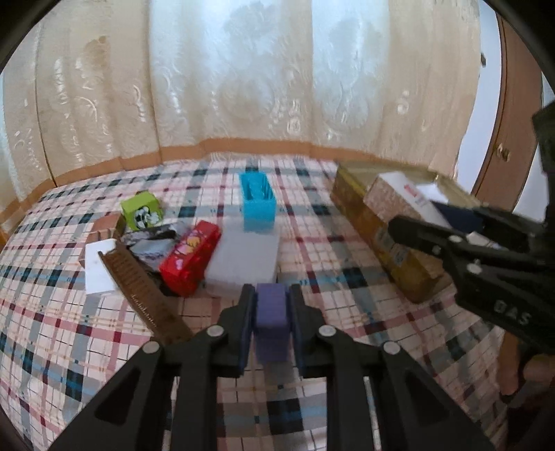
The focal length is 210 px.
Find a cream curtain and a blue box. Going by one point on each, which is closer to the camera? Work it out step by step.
Cream curtain: at (243, 76), depth ≈ 27.4 cm
Blue box: at (258, 205), depth ≈ 19.7 cm
Compare the depths: 19.7 < 27.4
Answer: blue box
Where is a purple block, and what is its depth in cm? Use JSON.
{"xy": [271, 319], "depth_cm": 9.9}
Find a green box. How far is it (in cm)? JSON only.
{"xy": [142, 210], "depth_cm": 19.9}
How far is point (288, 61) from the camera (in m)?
0.246
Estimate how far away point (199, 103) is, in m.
0.298
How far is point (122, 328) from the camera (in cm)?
12.7
